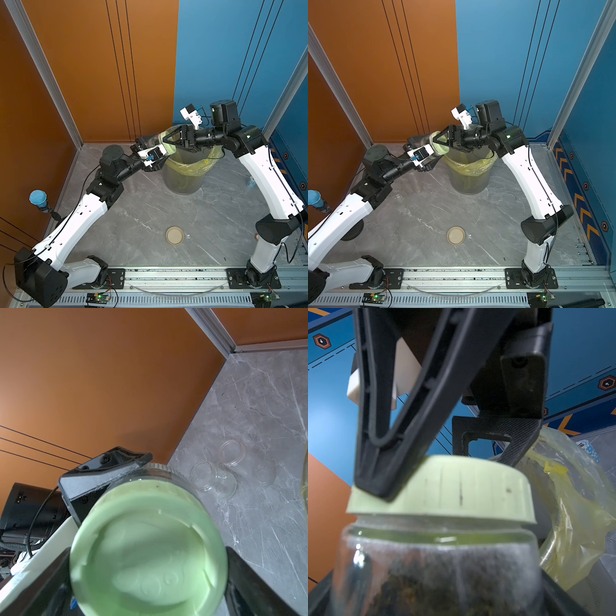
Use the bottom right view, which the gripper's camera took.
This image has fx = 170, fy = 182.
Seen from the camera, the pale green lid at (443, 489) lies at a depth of 5.0 centimeters.
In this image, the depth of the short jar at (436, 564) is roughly 4.5 centimeters.
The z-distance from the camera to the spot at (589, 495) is 20.2 centimeters.
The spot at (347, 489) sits 43.5 centimeters from the camera.
